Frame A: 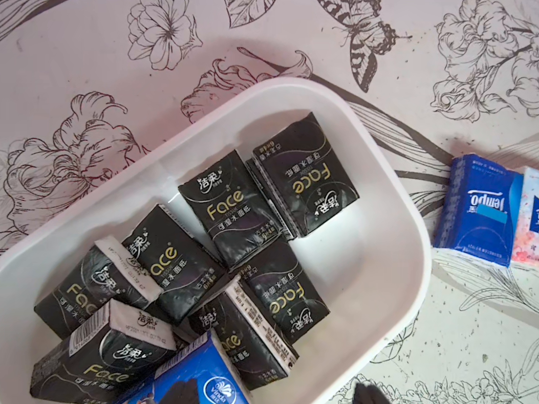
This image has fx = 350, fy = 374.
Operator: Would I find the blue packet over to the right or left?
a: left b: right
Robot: b: right
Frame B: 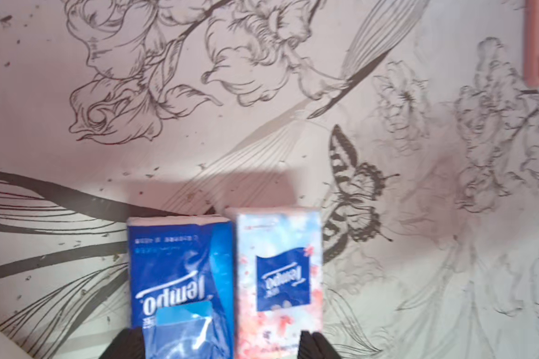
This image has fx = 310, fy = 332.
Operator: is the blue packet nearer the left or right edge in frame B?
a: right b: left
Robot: b: left
